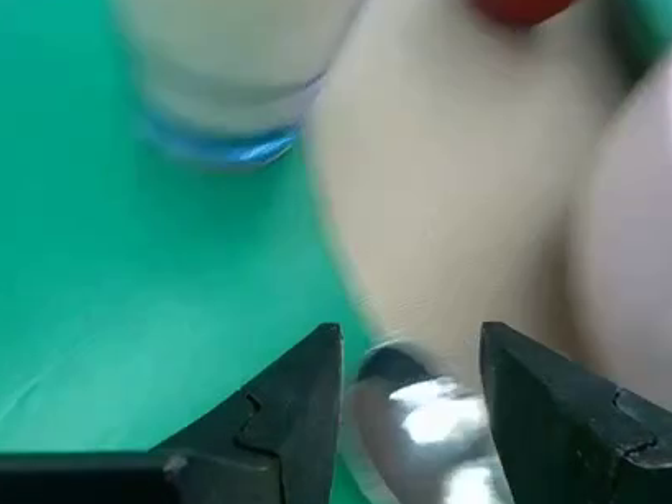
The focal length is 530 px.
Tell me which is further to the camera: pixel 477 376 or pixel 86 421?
pixel 477 376

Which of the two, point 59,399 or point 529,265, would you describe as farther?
point 529,265

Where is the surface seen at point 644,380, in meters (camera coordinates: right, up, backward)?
(0.080, -0.033, -0.133)

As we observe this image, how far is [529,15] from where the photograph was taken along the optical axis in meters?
0.252

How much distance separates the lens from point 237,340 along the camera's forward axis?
166mm

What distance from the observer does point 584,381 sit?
7.5 cm

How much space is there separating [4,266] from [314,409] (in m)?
0.126

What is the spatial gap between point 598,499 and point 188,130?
145 mm

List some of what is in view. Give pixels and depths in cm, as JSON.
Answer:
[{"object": "silver spoon", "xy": [428, 435], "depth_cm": 16.4}]

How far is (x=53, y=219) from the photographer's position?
0.548 ft

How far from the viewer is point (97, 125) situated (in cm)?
18.4

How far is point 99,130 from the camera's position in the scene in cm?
18.4

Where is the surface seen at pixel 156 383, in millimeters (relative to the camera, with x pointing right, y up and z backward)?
(-51, -38, -155)

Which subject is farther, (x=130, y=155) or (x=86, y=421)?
(x=130, y=155)

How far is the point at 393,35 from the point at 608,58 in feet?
0.417

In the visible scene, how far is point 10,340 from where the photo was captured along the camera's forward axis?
0.150 meters

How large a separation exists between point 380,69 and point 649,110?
116 mm

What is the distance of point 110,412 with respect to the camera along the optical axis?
14.9 centimetres
